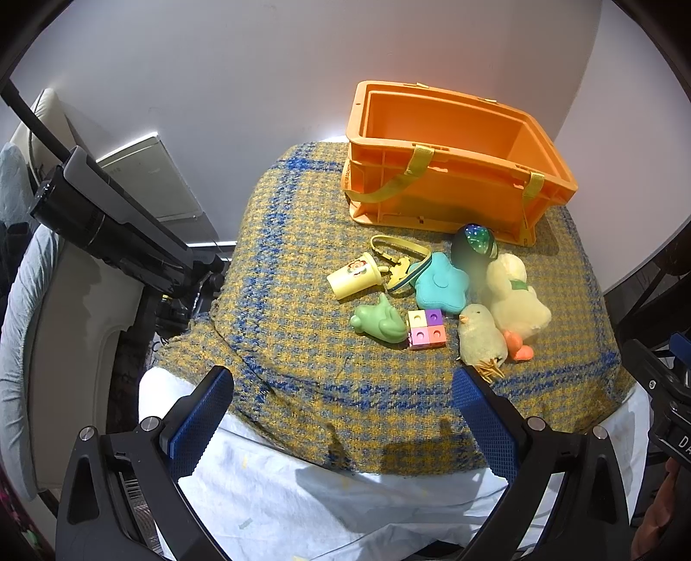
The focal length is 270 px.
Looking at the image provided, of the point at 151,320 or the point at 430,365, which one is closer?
the point at 430,365

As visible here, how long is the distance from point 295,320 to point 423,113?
0.324 metres

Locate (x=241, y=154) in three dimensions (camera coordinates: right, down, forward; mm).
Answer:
(-201, -270, 462)

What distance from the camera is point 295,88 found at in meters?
0.368

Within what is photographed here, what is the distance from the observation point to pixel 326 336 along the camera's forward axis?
0.903 ft

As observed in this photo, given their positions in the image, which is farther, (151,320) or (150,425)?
(151,320)

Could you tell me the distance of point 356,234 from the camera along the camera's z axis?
1.074ft

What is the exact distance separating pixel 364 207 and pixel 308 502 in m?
0.326

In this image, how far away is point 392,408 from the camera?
0.241 metres

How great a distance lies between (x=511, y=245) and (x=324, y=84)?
403 millimetres

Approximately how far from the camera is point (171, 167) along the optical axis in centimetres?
46.8

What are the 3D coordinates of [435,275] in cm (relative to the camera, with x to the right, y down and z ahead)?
(9.9, -1.3, 26.8)

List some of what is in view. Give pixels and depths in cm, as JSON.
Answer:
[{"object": "empty orange crate", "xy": [454, 173], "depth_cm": 22.4}, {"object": "small plush chick", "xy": [482, 339], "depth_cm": 22.9}, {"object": "teal star cushion", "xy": [441, 283], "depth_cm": 26.4}, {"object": "yellow toy cup", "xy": [352, 276], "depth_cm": 27.1}, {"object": "green frog toy", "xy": [380, 322], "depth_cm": 25.0}, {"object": "yellow-blue woven cloth", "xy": [302, 367], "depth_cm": 26.1}]

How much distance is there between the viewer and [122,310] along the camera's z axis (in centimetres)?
56.9

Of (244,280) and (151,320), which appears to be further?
(151,320)

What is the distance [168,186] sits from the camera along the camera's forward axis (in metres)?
0.518

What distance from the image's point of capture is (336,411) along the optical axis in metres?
0.240

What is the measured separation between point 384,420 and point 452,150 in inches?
10.41
